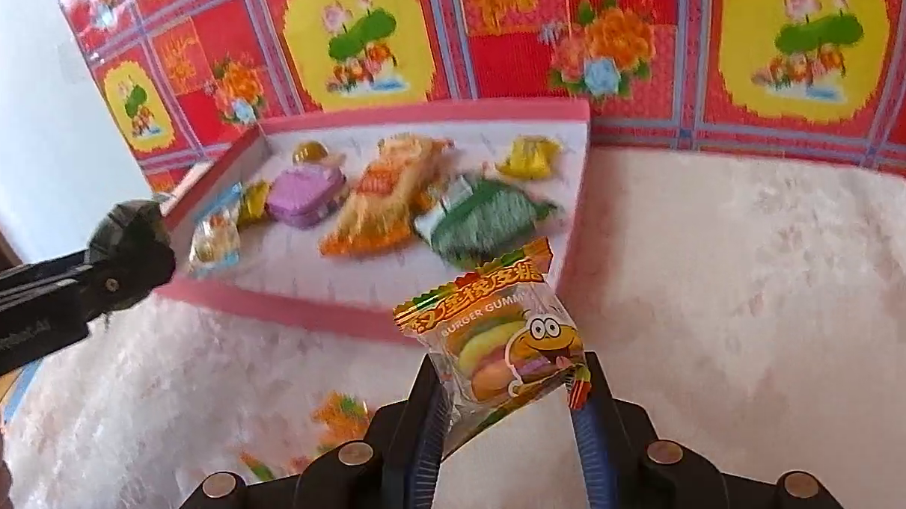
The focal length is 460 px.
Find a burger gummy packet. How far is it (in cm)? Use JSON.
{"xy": [502, 341], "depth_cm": 10.8}
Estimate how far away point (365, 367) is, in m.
0.191
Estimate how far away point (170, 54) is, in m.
0.292
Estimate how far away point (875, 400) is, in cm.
13.7
